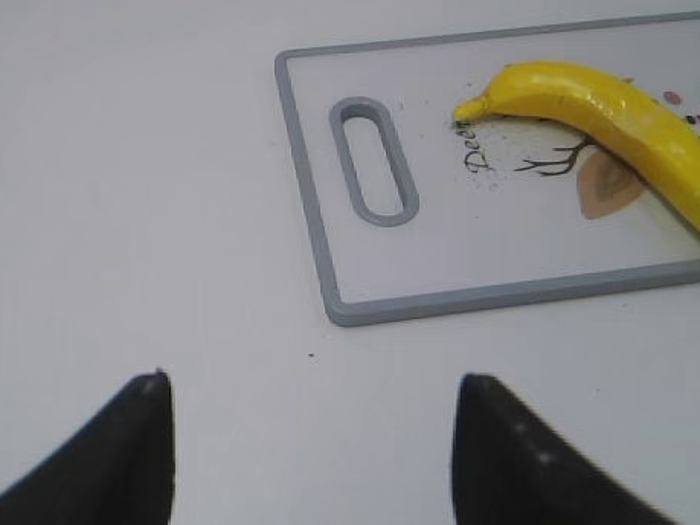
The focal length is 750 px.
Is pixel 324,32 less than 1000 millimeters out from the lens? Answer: Yes
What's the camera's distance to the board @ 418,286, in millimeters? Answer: 410 millimeters
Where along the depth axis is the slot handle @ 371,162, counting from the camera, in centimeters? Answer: 46.8 centimeters
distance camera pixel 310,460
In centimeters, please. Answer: 35.2 centimeters
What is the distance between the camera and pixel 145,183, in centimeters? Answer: 45.0 centimeters
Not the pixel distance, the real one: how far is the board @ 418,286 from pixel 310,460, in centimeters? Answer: 11.3 centimeters
